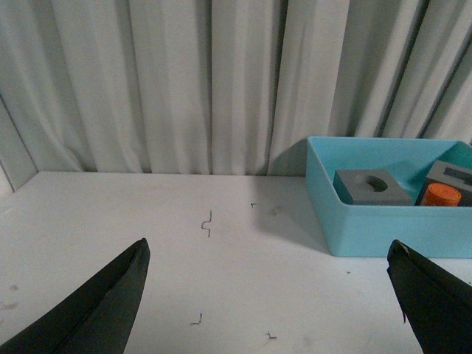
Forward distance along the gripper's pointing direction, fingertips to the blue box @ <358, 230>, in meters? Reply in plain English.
Ignoring sideways offset, the blue box @ <358, 230> is ahead of the fingertips along the gripper's pointing direction by 0.244 m.
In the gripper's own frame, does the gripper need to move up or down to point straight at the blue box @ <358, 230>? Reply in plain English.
For pointing at the blue box @ <358, 230>, the required vertical shift in the gripper frame is down.
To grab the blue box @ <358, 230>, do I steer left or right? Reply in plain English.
To line up with the blue box @ <358, 230>, the gripper must shift right.
